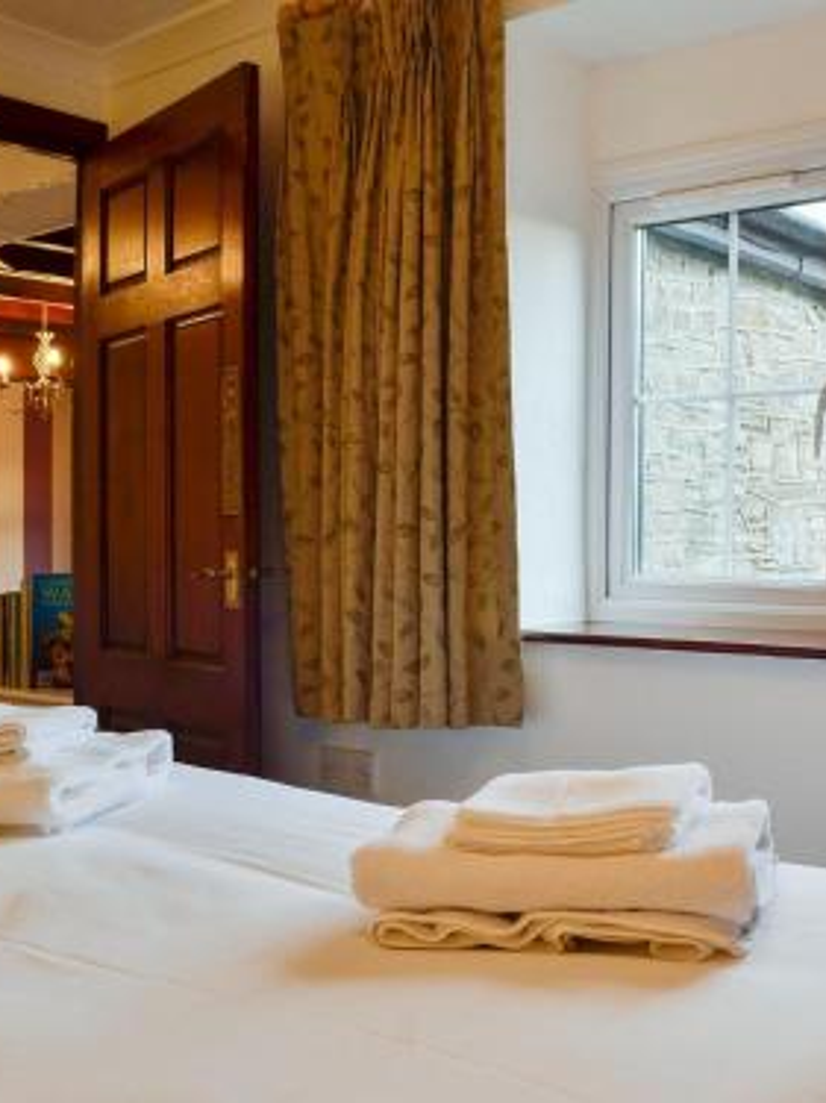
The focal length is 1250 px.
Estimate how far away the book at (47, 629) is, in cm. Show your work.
Edge pixels: (49, 572), (52, 687)
True size: about 36.2 cm
Size in pixels = sqrt((52 - 49)^2 + (687 - 572)^2) = 115 px
Distance = focal length * true size / size in pixels = 1250 * 36.2 / 115 = 393.5 cm
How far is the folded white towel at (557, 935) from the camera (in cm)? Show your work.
Edge pixels: (369, 924), (743, 940)
True size: about 32.5 cm
Size in pixels = sqrt((743 - 369)^2 + (940 - 924)^2) = 374 px
Distance = focal length * true size / size in pixels = 1250 * 32.5 / 374 = 108.6 cm
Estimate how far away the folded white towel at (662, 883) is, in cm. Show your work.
Edge pixels: (349, 862), (775, 864)
True size: about 37.7 cm
Size in pixels = sqrt((775 - 349)^2 + (864 - 862)^2) = 426 px
Distance = focal length * true size / size in pixels = 1250 * 37.7 / 426 = 110.6 cm
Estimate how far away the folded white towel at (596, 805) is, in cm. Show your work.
Edge pixels: (454, 820), (709, 806)
True size: about 23.5 cm
Size in pixels = sqrt((709 - 454)^2 + (820 - 806)^2) = 255 px
Distance = focal length * true size / size in pixels = 1250 * 23.5 / 255 = 115.2 cm
